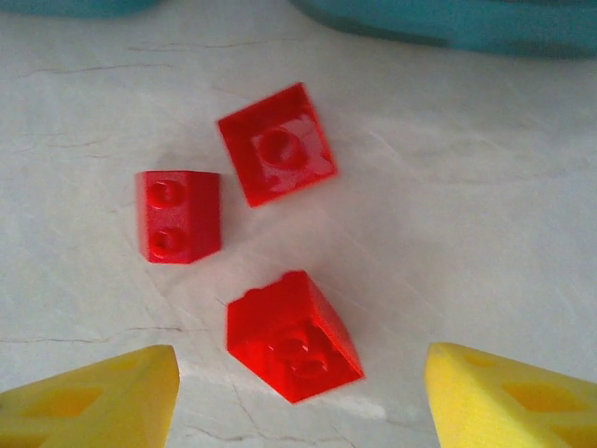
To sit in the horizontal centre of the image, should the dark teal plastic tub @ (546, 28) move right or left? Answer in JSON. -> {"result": "left"}
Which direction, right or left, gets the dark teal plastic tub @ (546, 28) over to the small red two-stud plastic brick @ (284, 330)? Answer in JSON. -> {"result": "left"}
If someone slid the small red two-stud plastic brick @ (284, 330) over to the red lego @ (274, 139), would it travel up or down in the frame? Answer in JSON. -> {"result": "up"}
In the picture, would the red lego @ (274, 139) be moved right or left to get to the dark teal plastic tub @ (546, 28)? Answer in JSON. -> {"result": "right"}
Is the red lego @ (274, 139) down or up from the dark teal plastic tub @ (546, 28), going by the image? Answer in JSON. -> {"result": "down"}
